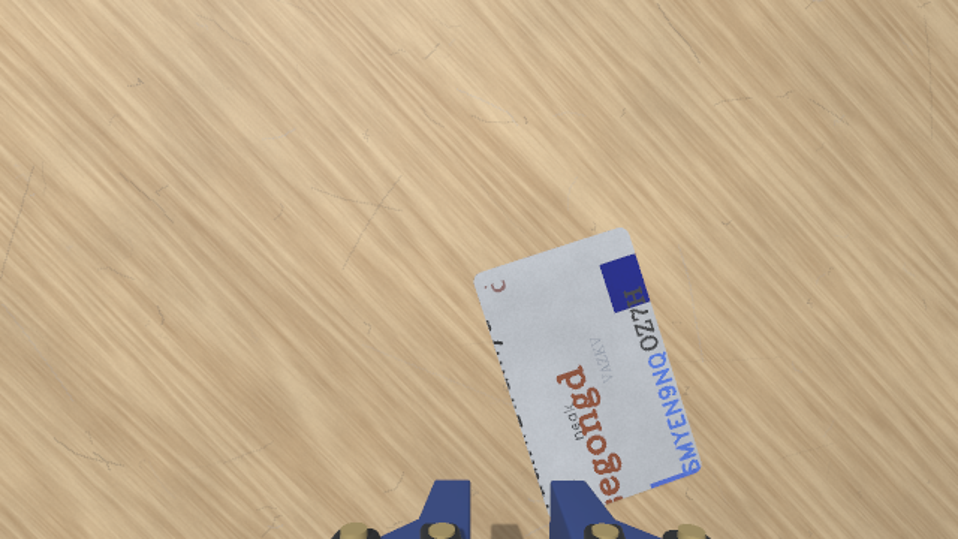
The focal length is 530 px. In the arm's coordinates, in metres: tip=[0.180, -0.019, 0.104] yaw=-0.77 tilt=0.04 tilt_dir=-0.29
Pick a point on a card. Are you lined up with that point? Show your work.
Card: pixel (589, 369)
Spot straight below the gripper: (491, 439)
Error right in the picture ≈ 0.031 m
Error up in the picture ≈ 0.024 m
Picture right, in the arm's axes = (cos(yaw), sin(yaw)) = (cos(-0.77), sin(-0.77)) = (0.718, -0.696)
Picture up, in the arm's axes = (-sin(yaw), cos(yaw)) = (0.696, 0.718)
Move = error right × picture right + error up × picture up = 0.031 × (0.718, -0.696) + 0.024 × (0.696, 0.718) = (0.039, -0.004) m
Goal = tip + move = (0.180, -0.019) + (0.039, -0.004) = (0.219, -0.023) m
Distance to move = √(0.039² + (-0.004)²) = 0.039 m
Lined up (within 0.02 m)? 0.039 ≥ 0.02, so no
